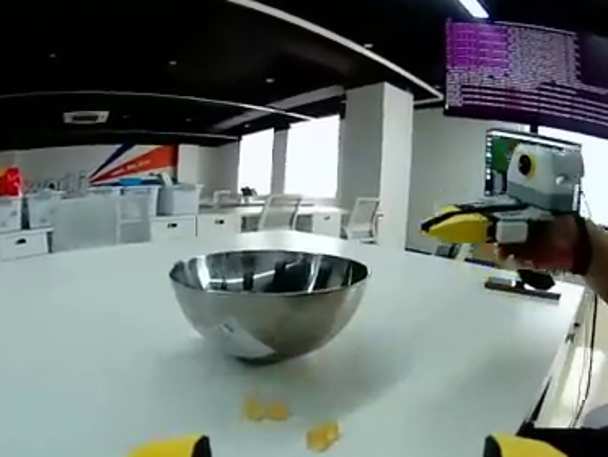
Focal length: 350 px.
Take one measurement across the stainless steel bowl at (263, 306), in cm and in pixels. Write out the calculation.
True size ≈ 15.3 cm
Opposite edges: (181, 306), (357, 306)
Apparent size = 357 - 181 = 176 px
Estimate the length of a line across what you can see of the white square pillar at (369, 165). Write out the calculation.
True size ≈ 102.5 cm
Opposite edges: (340, 164), (410, 167)
Apparent size = √((410 - 340)² + (167 - 164)²) = 70 px
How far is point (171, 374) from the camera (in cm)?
28.1
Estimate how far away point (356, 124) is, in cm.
464.7
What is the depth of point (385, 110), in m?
4.346
